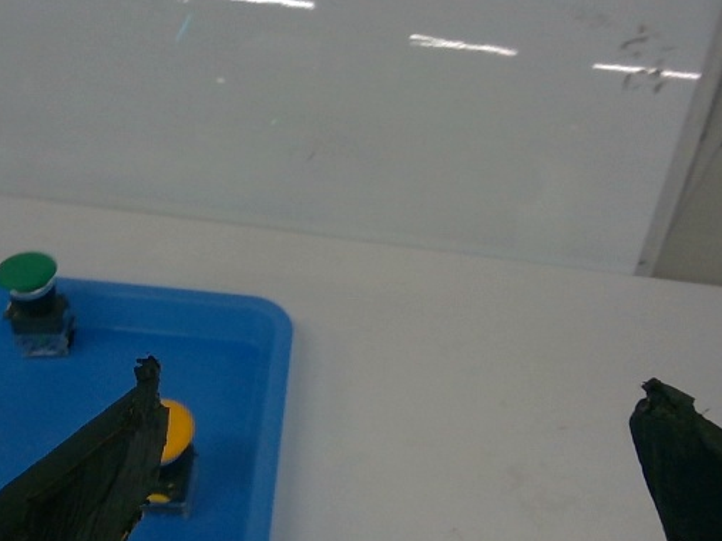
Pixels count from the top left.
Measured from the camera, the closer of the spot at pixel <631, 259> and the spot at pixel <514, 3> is the spot at pixel <514, 3>.
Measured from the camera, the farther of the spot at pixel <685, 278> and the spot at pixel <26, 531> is the spot at pixel <685, 278>.
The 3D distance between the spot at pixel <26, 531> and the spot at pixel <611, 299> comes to 58 centimeters.
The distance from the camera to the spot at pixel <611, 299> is 56 centimeters.
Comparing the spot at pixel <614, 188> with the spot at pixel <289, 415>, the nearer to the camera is the spot at pixel <289, 415>.
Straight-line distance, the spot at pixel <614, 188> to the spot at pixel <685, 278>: 14 centimeters.
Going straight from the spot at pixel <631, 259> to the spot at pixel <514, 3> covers 29 centimeters.
